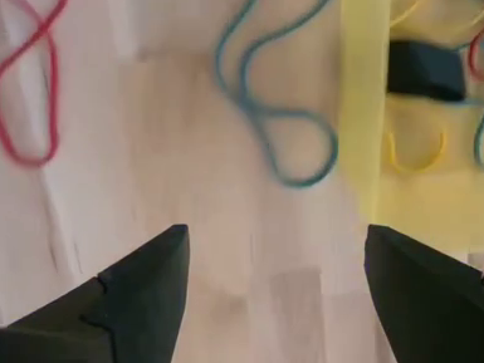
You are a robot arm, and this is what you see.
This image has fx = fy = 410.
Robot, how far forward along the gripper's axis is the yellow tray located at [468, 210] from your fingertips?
The forward distance from the fingertips along the approach axis to the yellow tray located at [468, 210] is 11.0 cm.
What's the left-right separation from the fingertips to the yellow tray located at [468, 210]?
I need to move sideways to line up with the yellow tray located at [468, 210], and the move is 11.2 cm right.
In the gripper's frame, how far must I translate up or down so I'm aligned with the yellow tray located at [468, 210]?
For the arm to point straight at the yellow tray located at [468, 210], its up/down shift in the gripper frame is 4.1 cm down.
